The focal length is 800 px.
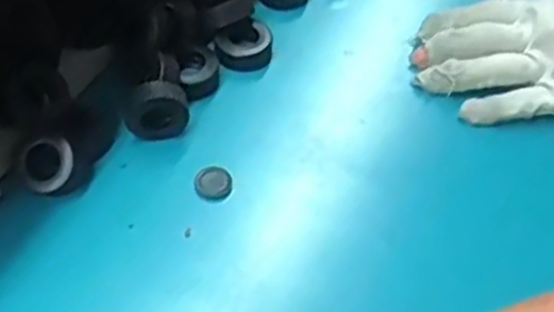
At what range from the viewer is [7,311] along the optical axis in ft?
1.370

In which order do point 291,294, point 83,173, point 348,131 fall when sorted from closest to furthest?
point 291,294
point 83,173
point 348,131

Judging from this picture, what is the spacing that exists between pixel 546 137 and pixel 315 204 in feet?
0.520

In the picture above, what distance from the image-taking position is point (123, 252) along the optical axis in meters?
0.445

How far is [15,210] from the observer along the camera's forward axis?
452mm

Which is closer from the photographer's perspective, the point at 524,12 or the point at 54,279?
the point at 54,279

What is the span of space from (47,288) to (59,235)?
1.26 inches

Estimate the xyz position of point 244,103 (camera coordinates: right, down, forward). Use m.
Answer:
(-0.022, -0.035, 0.535)

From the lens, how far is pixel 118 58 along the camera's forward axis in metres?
0.511

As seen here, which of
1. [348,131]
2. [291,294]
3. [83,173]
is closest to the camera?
[291,294]

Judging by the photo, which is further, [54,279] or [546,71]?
[546,71]

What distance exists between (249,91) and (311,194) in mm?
102

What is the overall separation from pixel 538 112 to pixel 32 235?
321 mm

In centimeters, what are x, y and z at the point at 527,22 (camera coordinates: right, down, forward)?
(16.5, -8.8, 53.9)

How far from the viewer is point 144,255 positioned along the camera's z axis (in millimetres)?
445

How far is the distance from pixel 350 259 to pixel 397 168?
77 millimetres

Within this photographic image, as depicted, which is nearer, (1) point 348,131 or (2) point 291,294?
(2) point 291,294

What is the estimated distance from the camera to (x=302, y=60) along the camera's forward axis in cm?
56.5

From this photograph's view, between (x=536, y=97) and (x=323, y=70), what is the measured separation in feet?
0.459

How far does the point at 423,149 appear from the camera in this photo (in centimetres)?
50.2

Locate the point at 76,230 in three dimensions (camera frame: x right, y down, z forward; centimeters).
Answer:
(-11.4, 4.2, 44.9)

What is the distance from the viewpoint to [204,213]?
46.0cm

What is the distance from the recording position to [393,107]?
1.734 feet
